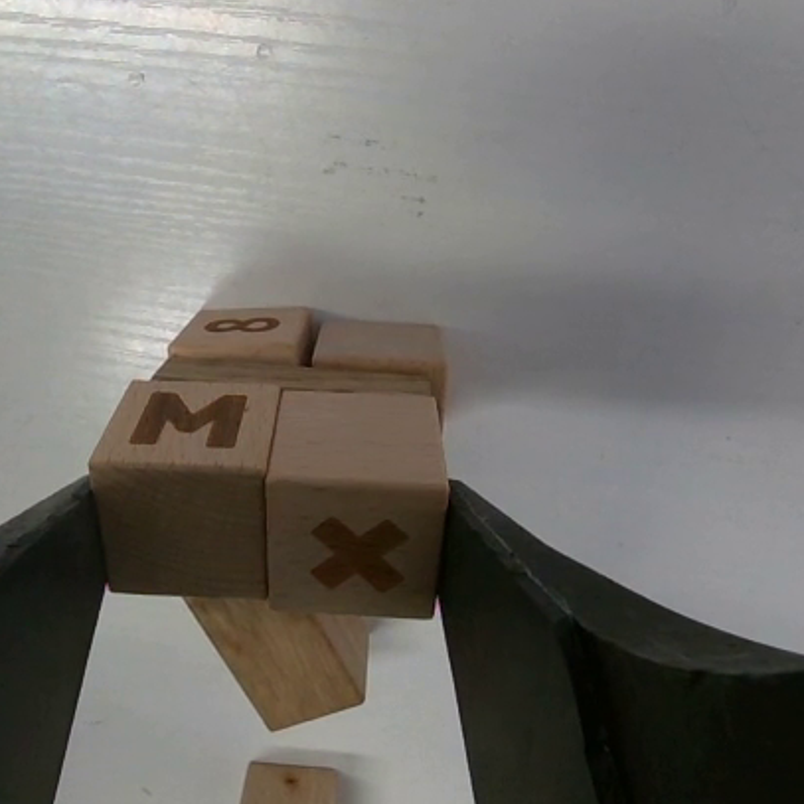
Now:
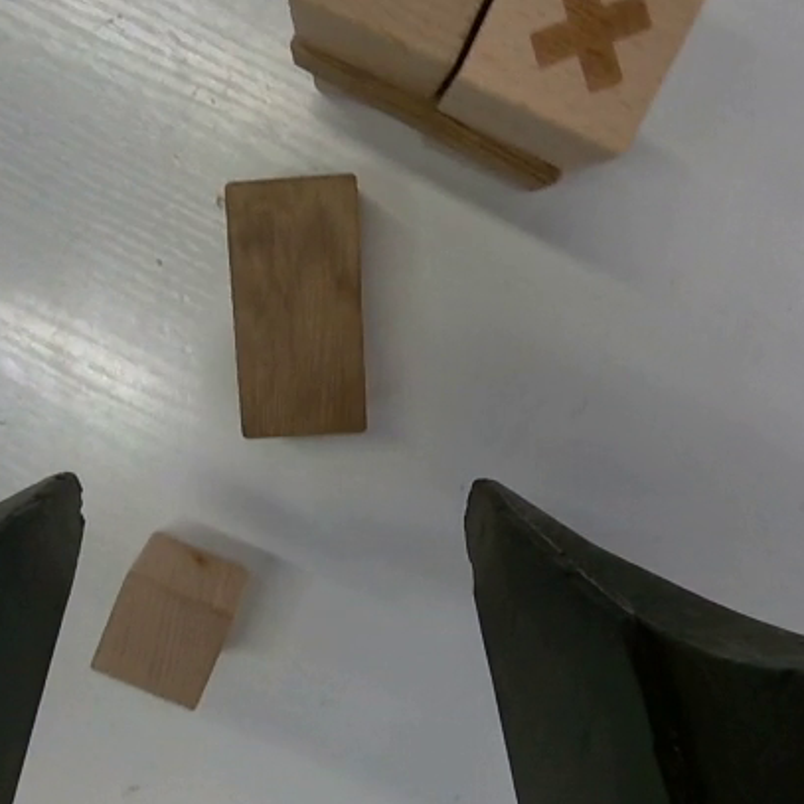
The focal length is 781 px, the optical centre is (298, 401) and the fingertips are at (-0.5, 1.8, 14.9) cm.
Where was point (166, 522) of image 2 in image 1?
[256, 753]
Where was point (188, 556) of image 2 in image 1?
[280, 781]
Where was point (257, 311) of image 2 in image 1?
[235, 647]
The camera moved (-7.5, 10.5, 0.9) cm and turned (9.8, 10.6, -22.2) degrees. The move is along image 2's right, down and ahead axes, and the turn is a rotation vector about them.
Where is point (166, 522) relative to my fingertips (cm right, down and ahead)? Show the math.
In image 1: (256, 753)
Lens distortion: small
Without the rotation = (256, 753) rotated by (-9.8, -10.6, 22.2) degrees = (-80, 867)
Parallax in y = 867 - 522 = 345 px
Pixels from centre = 867 - 401 = 466 px
Depth = (focal length * move down - pixels from centre * move ahead) / parallax = (781 * 10.5 - 466 * 0.9) / 345 = (8200.5 - 419.4) / 345 = 7781.1 / 345 = 22.6 cm
Right of the camera = (x - centre x) * depth / focal length = (166 - 298) * 22.6 / 781 = -3.8 cm
Down from the camera = (y - centre y) * depth / focal length = (522 - 401) * 22.6 / 781 = 3.5 cm
Offset = (right, down, depth) - fingertips = (-3.8, 3.5, 22.6) - (-0.5, 1.8, 14.9) = (-3.3, 1.7, 7.7) cm
Would closing now pinch that exact spot? no
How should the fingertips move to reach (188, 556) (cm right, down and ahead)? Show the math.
In image 1: (280, 781)
Lens distortion: small
Without the rotation = (280, 781) rotated by (-9.8, -10.6, 22.2) degrees = (-68, 909)
Parallax in y = 909 - 556 = 353 px
Pixels from centre = 909 - 401 = 508 px
Depth = (focal length * move down - pixels from centre * move ahead) / parallax = (781 * 10.5 - 508 * 0.9) / 353 = (8200.5 - 457.2) / 353 = 7743.3 / 353 = 21.9 cm
Right of the camera = (x - centre x) * depth / focal length = (188 - 298) * 21.9 / 781 = -3.1 cm
Down from the camera = (y - centre y) * depth / focal length = (556 - 401) * 21.9 / 781 = 4.3 cm
Offset = (right, down, depth) - fingertips = (-3.1, 4.3, 21.9) - (-0.5, 1.8, 14.9) = (-2.6, 2.5, 7.0) cm
Would closing now pinch that exact spot? no
